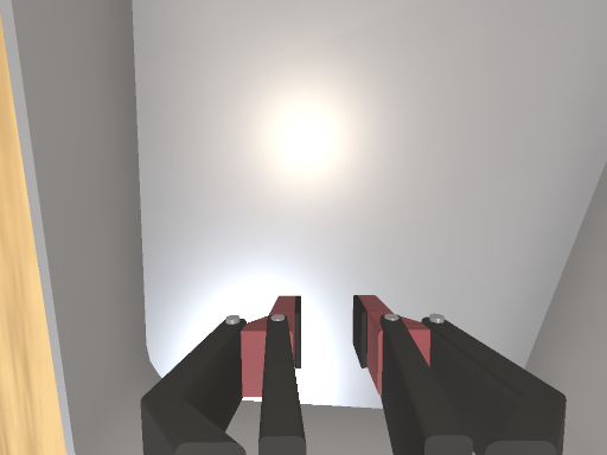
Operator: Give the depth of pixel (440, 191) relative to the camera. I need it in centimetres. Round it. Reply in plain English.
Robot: Somewhere near 17 cm.
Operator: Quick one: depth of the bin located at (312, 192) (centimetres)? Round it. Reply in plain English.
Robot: Depth: 16 cm.
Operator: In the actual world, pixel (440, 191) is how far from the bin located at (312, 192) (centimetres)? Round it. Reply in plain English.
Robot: About 7 cm, straight-line.
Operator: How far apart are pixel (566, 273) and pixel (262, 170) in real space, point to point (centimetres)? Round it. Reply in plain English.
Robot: I'd say 18 cm.
